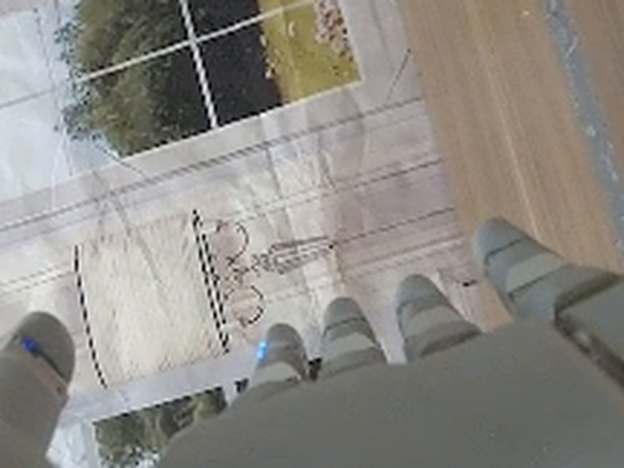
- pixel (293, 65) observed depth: 53 cm
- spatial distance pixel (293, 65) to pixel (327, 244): 14 cm
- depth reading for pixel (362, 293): 52 cm
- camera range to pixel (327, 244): 52 cm
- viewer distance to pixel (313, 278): 52 cm
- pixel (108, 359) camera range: 51 cm
